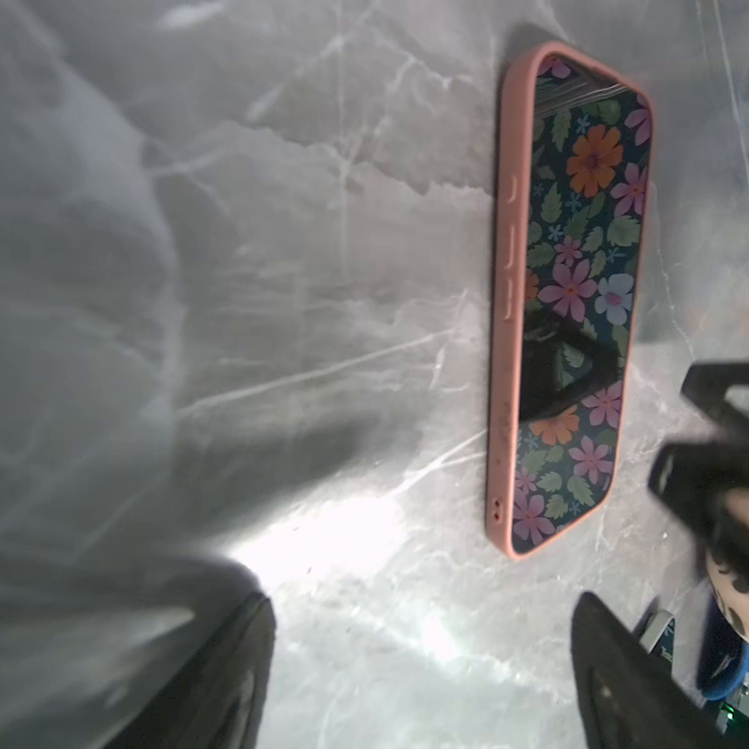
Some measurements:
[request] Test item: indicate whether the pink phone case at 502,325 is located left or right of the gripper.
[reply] right
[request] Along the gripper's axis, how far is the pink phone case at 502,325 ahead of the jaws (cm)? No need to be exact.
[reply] 6
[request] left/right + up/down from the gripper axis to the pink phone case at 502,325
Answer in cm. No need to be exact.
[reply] 2 to the right, 4 up
